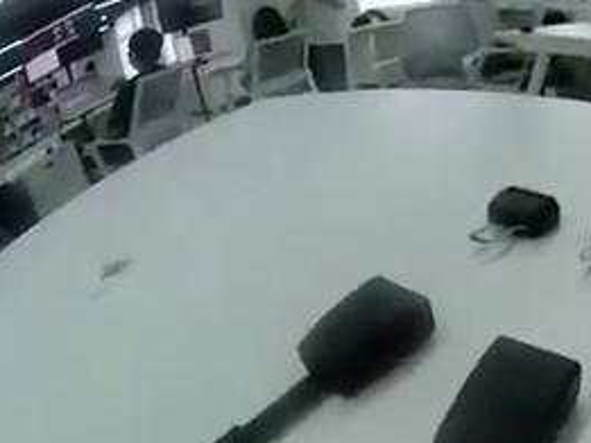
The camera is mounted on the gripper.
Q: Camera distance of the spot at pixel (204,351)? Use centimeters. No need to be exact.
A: approx. 33 cm
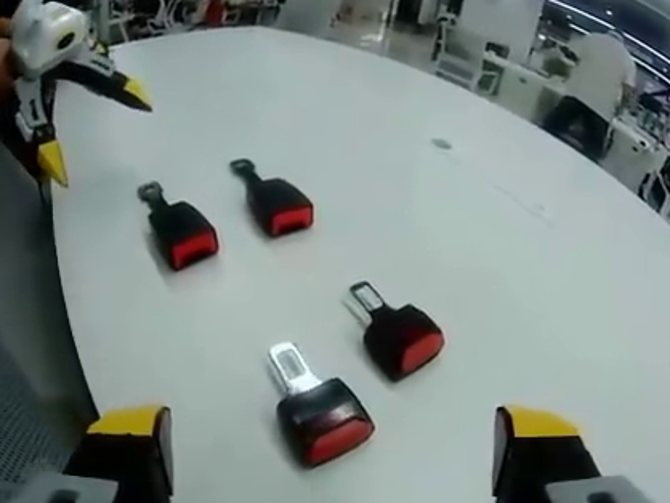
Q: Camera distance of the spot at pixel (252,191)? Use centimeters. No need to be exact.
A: approx. 36 cm
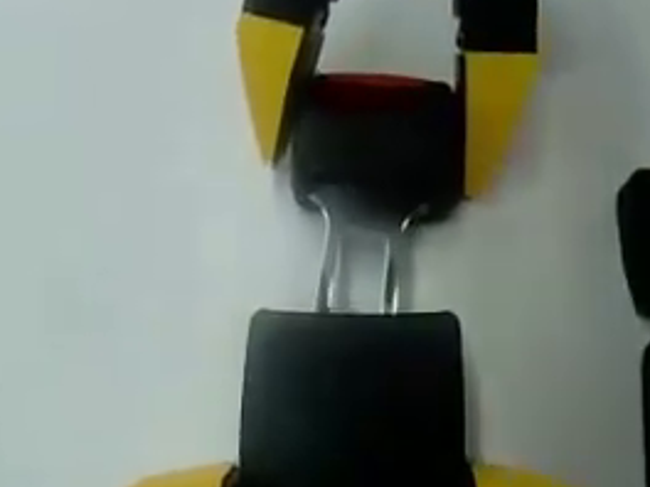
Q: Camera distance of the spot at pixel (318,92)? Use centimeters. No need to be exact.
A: approx. 16 cm
